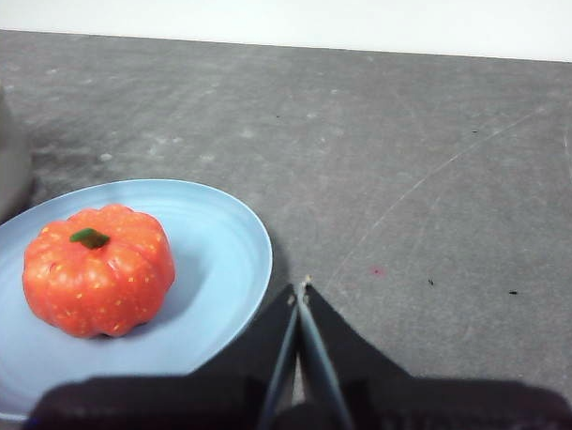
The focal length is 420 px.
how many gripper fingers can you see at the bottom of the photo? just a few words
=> two gripper fingers
For this photo, is the plate near column 220, row 255 or the spot at pixel column 333, row 14 closer to the camera?
=> the plate near column 220, row 255
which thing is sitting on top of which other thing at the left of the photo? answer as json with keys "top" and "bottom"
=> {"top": "orange-red pumpkin", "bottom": "blue plate"}
What's the distance to the spot at pixel column 277, row 107 from the camera position?
=> 53.0 centimeters
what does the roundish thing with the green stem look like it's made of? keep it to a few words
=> foam or plastic, looks artificial
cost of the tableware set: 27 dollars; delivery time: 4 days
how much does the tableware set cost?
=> the tableware set costs 27 dollars.
How far is the spot at pixel column 236, row 54 from where the picture was taken?
=> 70.0 centimeters
